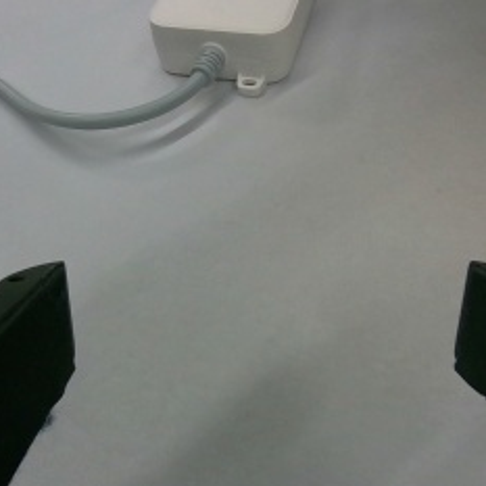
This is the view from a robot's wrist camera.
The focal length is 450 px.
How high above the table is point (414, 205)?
About 0mm.
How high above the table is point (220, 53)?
About 19mm.
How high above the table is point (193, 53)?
About 16mm.
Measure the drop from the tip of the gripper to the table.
About 50mm.
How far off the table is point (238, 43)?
About 24mm.
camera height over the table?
About 150mm.
